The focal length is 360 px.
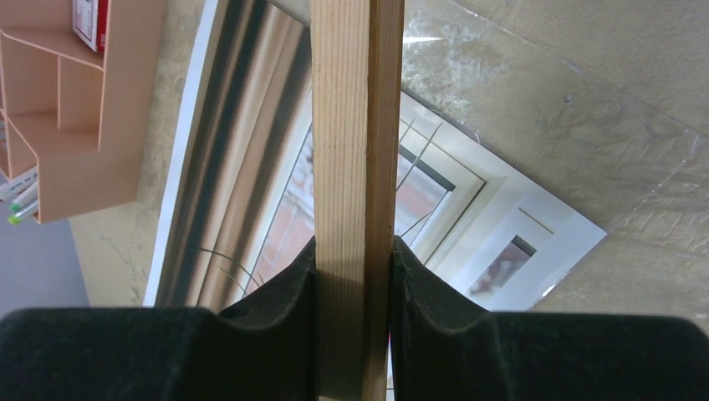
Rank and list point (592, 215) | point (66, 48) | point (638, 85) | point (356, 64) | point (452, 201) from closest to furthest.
point (356, 64)
point (638, 85)
point (592, 215)
point (452, 201)
point (66, 48)

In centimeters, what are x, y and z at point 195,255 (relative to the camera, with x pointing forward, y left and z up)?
(36.1, 16.6, -4.8)

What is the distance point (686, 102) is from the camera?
14.0 centimetres

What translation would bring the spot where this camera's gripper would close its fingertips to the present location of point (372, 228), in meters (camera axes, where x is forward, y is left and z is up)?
(-0.048, -0.005, 0.009)

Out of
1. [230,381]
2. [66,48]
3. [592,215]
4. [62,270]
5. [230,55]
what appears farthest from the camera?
[62,270]

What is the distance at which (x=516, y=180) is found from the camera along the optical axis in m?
0.18

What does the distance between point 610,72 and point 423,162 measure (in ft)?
0.30

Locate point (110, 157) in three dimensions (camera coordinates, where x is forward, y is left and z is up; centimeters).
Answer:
(35.4, 24.7, 4.9)

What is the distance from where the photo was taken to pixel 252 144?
0.904 ft

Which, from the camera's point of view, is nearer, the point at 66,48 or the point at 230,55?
the point at 230,55

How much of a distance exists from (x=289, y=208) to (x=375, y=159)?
18.2cm

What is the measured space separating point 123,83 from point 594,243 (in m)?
0.37

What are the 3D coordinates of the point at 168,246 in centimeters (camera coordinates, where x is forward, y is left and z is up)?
(38.7, 20.7, -4.2)

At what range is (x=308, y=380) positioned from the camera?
0.271 feet

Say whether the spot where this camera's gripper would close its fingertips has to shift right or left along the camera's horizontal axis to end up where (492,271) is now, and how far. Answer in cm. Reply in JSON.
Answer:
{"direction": "right", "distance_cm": 7.3}

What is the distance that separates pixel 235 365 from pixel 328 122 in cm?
6.3

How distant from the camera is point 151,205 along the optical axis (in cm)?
39.4

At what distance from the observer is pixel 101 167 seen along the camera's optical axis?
0.35m

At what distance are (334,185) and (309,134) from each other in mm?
154

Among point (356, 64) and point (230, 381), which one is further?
point (356, 64)

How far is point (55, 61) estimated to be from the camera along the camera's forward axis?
30.9cm

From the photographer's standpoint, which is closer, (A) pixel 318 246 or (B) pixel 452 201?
(A) pixel 318 246

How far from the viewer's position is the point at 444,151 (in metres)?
0.19

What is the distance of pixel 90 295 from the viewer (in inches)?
23.10

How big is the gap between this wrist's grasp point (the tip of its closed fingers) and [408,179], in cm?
7.2

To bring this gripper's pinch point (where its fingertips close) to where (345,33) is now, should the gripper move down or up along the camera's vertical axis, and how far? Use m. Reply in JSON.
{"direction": "up", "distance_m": 0.056}
